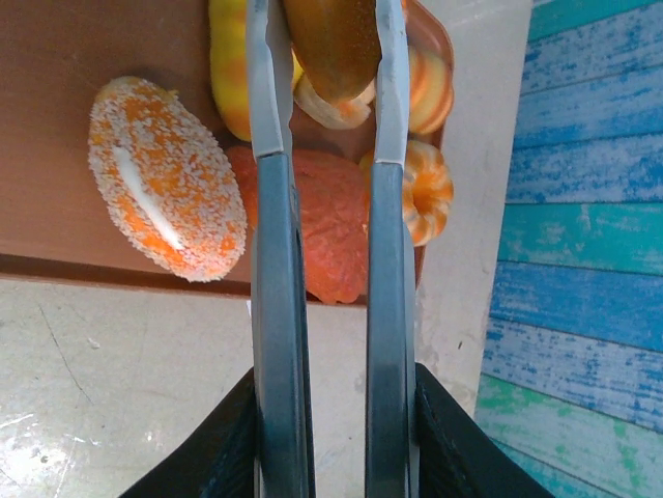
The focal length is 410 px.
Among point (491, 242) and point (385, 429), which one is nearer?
point (385, 429)

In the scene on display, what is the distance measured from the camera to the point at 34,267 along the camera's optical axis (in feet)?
0.646

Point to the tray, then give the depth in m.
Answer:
[62, 115], 0.199 m

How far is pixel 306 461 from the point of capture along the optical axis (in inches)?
2.93

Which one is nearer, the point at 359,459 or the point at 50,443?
the point at 50,443

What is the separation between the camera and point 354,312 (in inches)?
13.80

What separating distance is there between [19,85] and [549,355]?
564 mm

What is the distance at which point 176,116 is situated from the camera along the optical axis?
0.190m

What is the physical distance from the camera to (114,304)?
225 mm

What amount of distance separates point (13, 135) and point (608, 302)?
55.6 centimetres

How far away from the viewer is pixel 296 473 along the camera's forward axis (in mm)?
73

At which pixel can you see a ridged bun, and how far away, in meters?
[427,191], 0.341 meters

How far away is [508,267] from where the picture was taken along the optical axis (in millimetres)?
561

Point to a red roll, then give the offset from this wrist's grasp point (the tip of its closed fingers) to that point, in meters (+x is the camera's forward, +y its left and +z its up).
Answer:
(334, 233), offset (0.167, 0.000, 0.041)

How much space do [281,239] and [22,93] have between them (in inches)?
7.27

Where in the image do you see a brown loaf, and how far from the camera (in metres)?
(334, 47), 0.114 metres

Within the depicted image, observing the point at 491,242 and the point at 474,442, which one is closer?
the point at 474,442

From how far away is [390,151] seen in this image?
0.085 metres

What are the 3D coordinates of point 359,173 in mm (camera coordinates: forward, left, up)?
(283, -20, 51)

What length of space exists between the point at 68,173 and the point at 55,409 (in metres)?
0.122

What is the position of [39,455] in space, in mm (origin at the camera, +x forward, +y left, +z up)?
(207, 150, -108)

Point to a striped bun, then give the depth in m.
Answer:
[434, 84], 0.316 m
